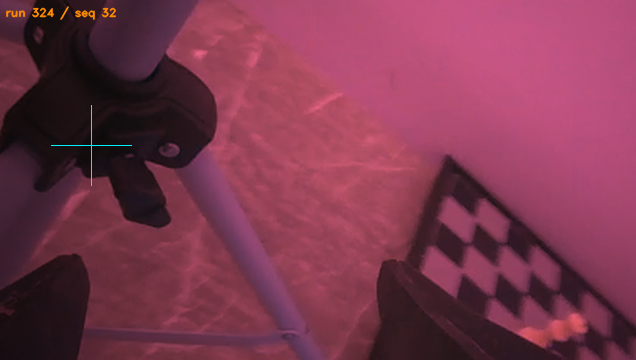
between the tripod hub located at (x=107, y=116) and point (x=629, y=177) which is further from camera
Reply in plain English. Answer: My answer is point (x=629, y=177).
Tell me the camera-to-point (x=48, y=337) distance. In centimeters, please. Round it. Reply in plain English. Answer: Approximately 12cm.
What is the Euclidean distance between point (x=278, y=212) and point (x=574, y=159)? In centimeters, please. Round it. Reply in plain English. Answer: The distance is about 29cm.
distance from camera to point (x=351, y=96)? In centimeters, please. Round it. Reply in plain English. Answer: The camera is 65cm from point (x=351, y=96).
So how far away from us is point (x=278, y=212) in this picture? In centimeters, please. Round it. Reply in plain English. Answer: 51cm.
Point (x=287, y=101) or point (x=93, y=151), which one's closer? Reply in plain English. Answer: I'd say point (x=93, y=151).
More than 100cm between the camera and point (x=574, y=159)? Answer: no
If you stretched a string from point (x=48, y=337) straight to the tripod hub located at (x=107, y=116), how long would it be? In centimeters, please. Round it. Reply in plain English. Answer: Looks like 6cm.
